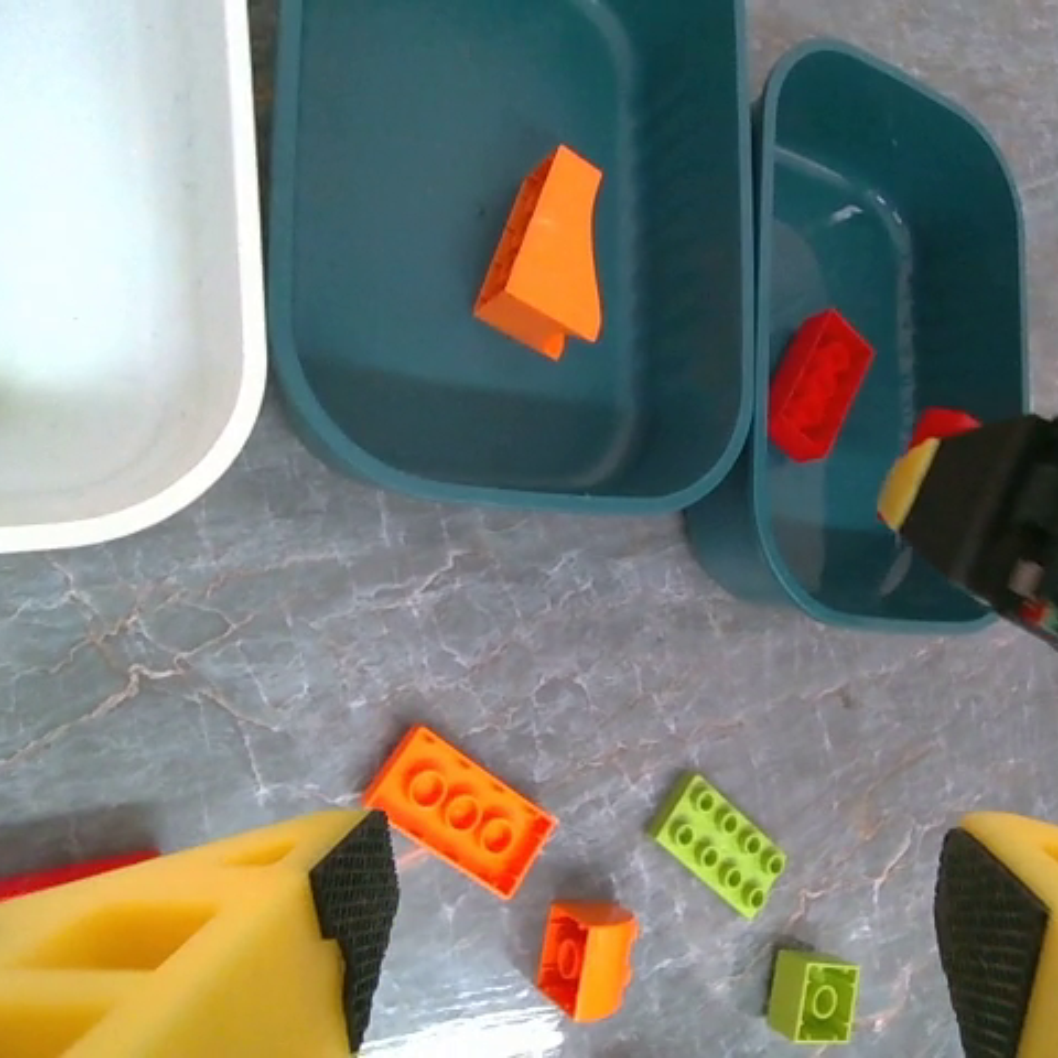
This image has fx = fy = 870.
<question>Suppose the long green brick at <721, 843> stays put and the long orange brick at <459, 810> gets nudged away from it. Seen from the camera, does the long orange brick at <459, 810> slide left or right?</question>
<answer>left</answer>
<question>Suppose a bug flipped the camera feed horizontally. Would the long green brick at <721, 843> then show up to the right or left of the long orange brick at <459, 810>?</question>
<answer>left</answer>
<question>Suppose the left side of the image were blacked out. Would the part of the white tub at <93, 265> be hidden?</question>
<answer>yes</answer>
